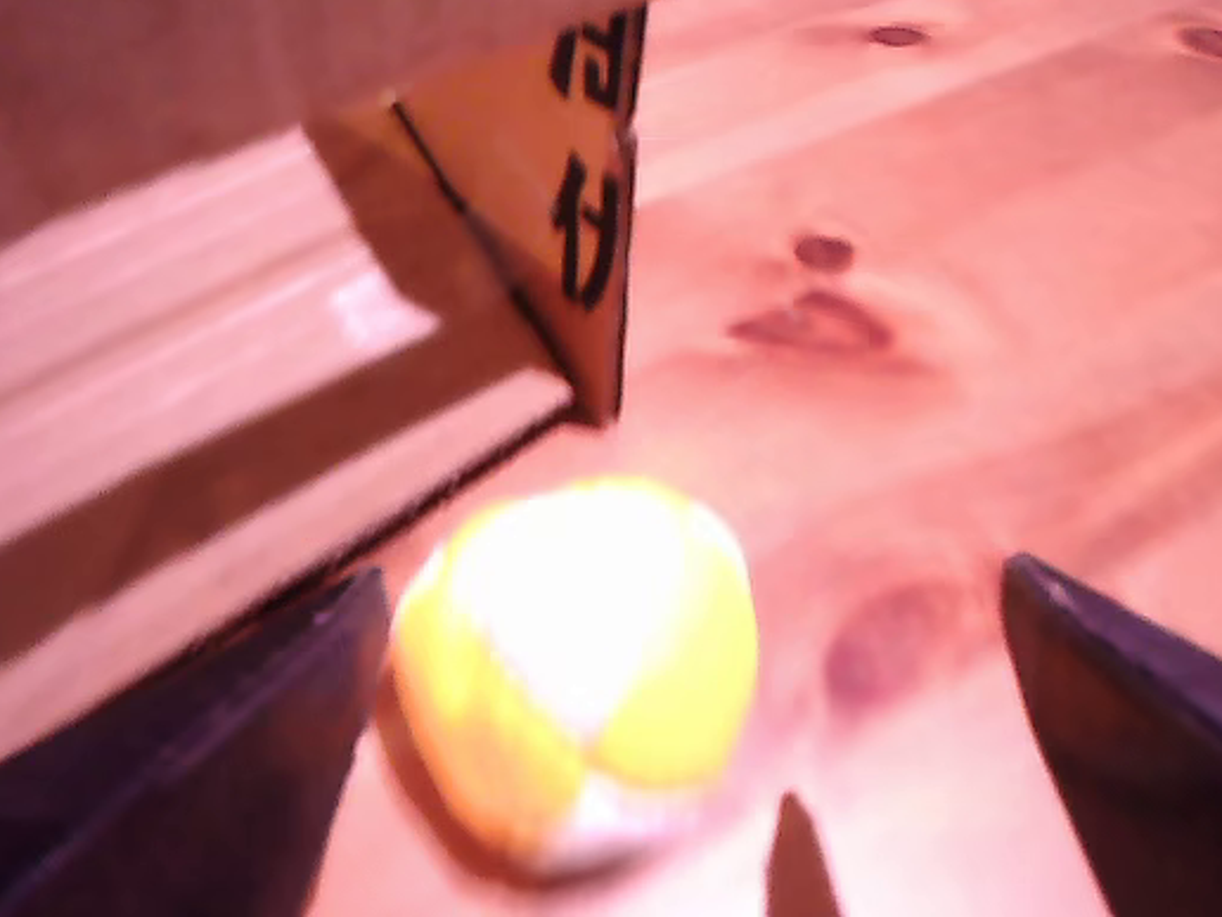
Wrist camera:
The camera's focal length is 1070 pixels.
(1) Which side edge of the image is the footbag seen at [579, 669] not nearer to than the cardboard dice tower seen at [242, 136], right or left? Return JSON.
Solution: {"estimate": "left"}
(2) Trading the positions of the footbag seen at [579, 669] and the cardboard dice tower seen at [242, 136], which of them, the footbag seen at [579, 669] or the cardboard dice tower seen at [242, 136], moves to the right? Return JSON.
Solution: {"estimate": "the cardboard dice tower"}
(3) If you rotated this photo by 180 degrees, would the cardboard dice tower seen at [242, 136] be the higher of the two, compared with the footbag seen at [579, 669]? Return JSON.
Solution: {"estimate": "no"}
